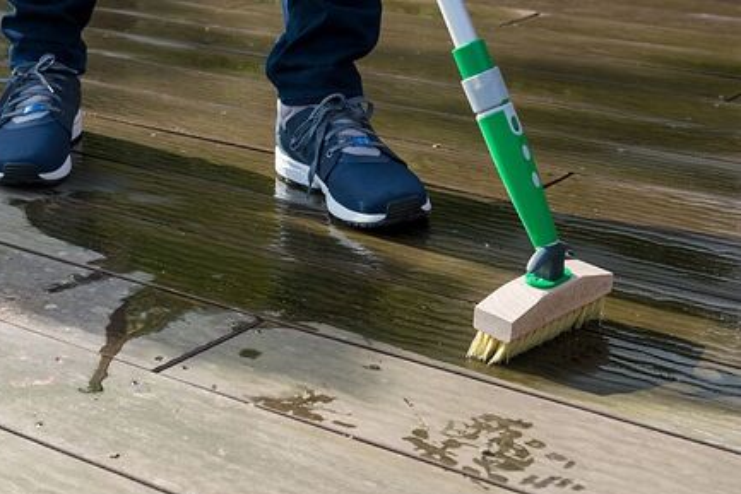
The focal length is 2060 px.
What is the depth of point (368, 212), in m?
2.992
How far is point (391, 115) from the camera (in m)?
3.675
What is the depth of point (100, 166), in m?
3.308
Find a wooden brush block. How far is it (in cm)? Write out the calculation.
Pixel: (539, 303)
Endpoints: (474, 325), (611, 276)
Size in pixels = √((611 − 474)² + (325 − 276)²) = 145 px
Real size ≈ 18.0 cm
Depth = focal length × real size ÷ size in pixels = 2060 × 18.0 ÷ 145 = 255.7 cm
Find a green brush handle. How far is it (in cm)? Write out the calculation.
Pixel: (512, 161)
Endpoints: (469, 43), (557, 284)
Size in pixels = √((557 − 469)² + (284 − 43)²) = 257 px
Real size ≈ 32.2 cm
Depth = focal length × real size ÷ size in pixels = 2060 × 32.2 ÷ 257 = 258.1 cm
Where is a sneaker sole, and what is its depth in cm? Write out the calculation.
Pixel: (339, 209)
Endpoints: (276, 170), (423, 217)
Size in pixels = √((423 − 276)² + (217 − 170)²) = 154 px
Real size ≈ 22.7 cm
Depth = focal length × real size ÷ size in pixels = 2060 × 22.7 ÷ 154 = 303.6 cm
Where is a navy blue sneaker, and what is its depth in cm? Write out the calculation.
Pixel: (348, 163)
Endpoints: (279, 108), (416, 219)
Size in pixels = √((416 − 279)² + (219 − 108)²) = 176 px
Real size ≈ 26.5 cm
Depth = focal length × real size ÷ size in pixels = 2060 × 26.5 ÷ 176 = 310.2 cm
